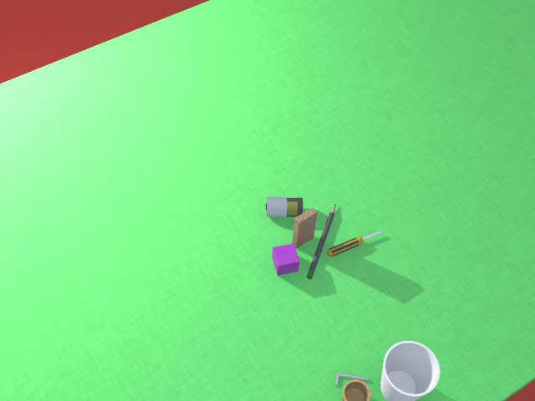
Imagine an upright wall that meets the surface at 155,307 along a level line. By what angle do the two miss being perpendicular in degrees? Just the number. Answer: 0
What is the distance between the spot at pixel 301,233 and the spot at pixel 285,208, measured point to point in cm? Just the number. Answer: 6.4
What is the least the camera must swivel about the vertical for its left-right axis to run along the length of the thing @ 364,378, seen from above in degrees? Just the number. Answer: 9
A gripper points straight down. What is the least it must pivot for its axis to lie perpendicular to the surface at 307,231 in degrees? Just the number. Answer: 90
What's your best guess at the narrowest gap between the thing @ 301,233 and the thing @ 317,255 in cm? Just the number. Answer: 1.1
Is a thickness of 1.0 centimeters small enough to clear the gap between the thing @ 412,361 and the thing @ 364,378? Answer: Yep.
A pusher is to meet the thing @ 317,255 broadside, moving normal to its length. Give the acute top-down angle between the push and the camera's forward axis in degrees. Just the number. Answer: 70
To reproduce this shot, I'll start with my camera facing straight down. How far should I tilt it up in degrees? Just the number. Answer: 32
